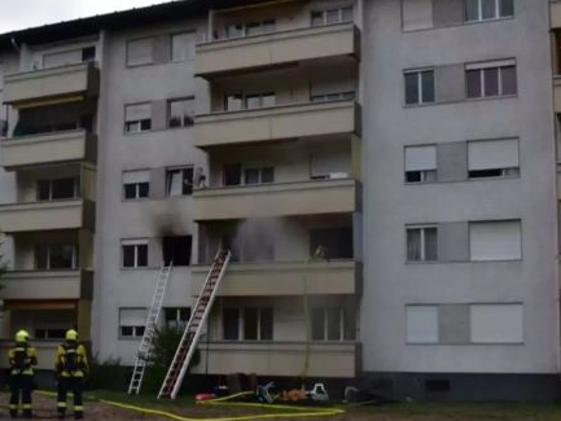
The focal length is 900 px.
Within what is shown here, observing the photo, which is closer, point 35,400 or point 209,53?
point 35,400

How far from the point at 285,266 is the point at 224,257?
2619 mm

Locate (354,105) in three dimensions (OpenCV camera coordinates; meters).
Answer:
(2.61, -3.73, 32.55)

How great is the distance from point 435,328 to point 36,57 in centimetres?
2100

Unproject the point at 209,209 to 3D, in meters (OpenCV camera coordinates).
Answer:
(-2.67, -0.05, 33.53)

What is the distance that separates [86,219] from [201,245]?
17.9 feet

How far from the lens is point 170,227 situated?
1402 inches

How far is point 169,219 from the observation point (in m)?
35.7

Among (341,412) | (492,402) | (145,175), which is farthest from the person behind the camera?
(145,175)

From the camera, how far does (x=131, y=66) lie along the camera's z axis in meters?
37.7

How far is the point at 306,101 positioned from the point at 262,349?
30.3ft

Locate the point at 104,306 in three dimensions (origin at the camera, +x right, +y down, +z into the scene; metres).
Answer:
(-7.21, 3.91, 36.35)

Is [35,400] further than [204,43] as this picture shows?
No

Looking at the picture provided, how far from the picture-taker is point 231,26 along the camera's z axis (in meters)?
36.3

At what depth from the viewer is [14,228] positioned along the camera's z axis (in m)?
37.1

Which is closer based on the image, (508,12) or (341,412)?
(341,412)

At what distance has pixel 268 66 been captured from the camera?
111ft

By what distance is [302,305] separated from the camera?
33018mm

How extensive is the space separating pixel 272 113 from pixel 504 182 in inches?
337

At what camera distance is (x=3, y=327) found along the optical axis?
37.0 m

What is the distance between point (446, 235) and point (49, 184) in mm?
17265

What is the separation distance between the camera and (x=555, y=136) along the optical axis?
3072 centimetres

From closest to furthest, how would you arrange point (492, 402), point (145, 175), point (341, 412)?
point (341, 412) < point (492, 402) < point (145, 175)
